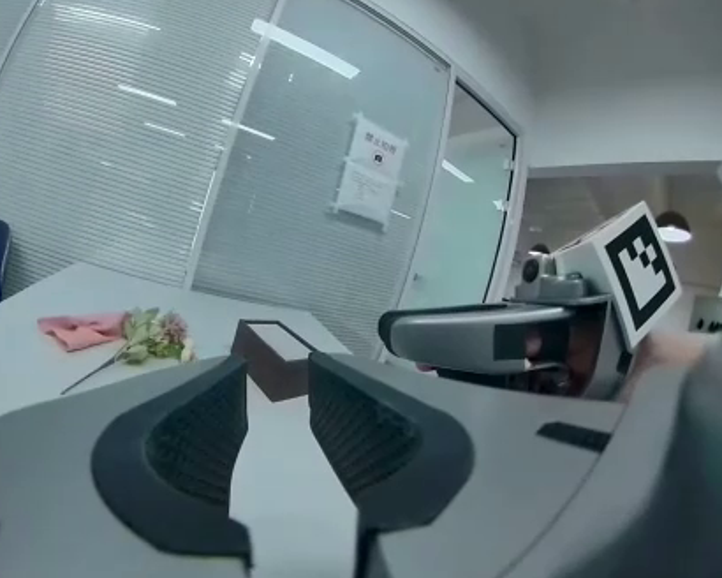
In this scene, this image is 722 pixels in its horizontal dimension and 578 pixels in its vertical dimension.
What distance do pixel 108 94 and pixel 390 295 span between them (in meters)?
1.631

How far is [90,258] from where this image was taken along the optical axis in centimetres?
67.2

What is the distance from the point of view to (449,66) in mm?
1366

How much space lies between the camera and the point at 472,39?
146.8cm

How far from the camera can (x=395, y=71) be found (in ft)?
3.839

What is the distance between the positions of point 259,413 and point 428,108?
1.649 m

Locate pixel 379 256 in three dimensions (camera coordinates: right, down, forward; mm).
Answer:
(98, -165, 1398)

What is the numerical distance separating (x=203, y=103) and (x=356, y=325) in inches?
50.13

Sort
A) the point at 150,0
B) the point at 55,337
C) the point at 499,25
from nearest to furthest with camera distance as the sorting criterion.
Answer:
the point at 55,337, the point at 150,0, the point at 499,25

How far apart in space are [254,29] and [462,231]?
5.599 feet

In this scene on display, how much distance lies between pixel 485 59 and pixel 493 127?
535 mm

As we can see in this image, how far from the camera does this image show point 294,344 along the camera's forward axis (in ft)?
2.086

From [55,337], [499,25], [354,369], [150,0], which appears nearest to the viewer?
[354,369]

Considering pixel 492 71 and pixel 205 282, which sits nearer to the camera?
pixel 205 282

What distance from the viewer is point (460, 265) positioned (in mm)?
1901

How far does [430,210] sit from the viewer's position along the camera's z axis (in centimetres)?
150.1

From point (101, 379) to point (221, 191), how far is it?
2.626 feet

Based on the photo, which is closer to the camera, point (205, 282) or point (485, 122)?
point (205, 282)

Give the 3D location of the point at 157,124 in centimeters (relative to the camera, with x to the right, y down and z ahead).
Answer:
(-73.4, -60.0, 66.6)

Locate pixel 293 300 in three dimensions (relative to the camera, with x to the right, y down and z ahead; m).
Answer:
(-0.302, 0.058, 1.196)

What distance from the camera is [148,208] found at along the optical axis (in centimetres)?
74.9

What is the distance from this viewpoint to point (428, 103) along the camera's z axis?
1344 mm

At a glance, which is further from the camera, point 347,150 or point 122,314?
point 347,150
